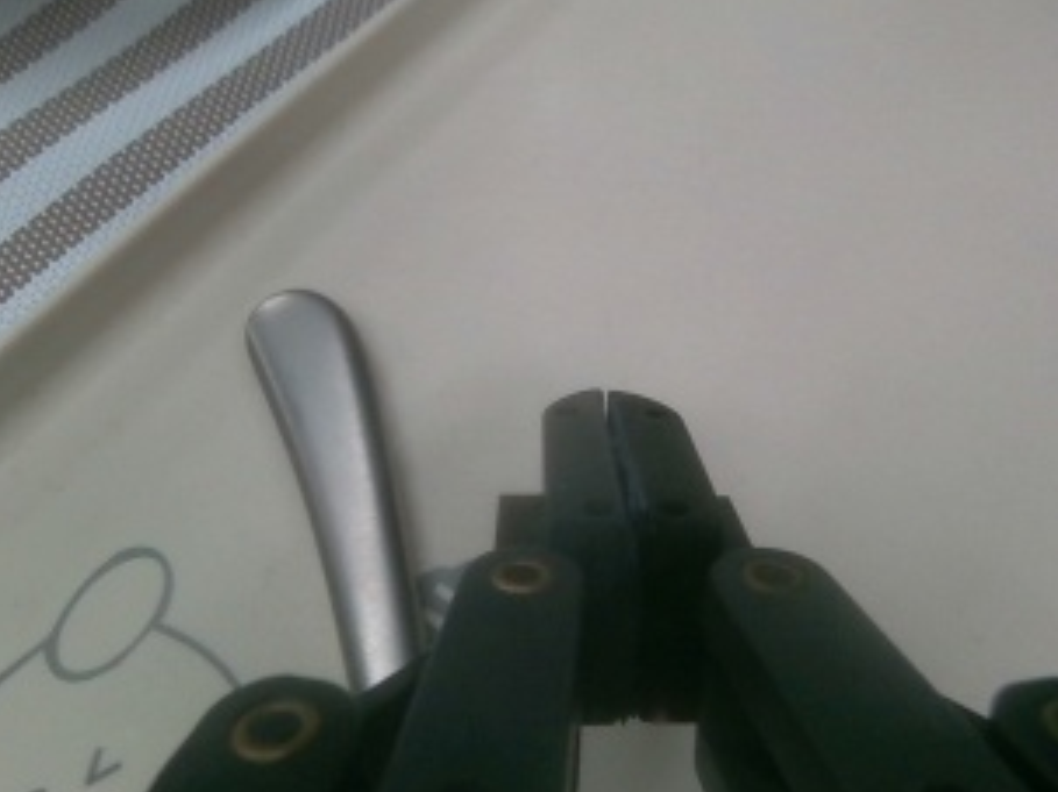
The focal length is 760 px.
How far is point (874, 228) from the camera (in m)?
0.150
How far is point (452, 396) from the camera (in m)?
0.133
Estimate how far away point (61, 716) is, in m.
0.113
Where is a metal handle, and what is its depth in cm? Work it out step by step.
Pixel: (302, 340)
Edges: (304, 496), (388, 471)
Apparent span = √((388 − 304)² + (496 − 471)²) = 88 px
Physical span ≈ 1.4 cm
Depth = focal length × physical span / apparent span = 760 × 1.4 / 88 = 12.1 cm
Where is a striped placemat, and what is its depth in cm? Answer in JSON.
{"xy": [8, 113], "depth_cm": 15.3}
